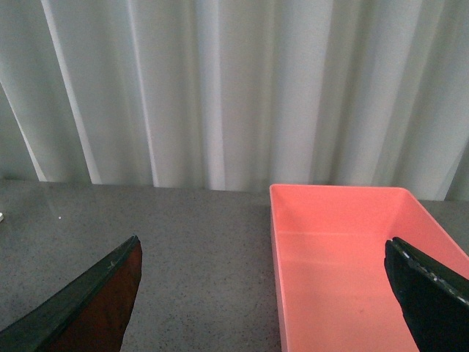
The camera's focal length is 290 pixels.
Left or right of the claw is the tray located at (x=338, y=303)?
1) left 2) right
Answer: 2
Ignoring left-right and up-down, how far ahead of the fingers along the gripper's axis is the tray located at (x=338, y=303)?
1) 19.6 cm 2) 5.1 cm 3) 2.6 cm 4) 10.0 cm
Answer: 1
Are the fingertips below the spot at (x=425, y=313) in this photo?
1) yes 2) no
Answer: 2
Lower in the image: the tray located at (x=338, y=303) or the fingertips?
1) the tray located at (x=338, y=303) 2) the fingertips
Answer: 1
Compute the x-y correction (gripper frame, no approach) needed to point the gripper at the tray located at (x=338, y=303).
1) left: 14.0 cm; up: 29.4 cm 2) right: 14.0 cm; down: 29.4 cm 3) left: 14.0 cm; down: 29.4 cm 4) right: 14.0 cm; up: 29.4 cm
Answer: 2
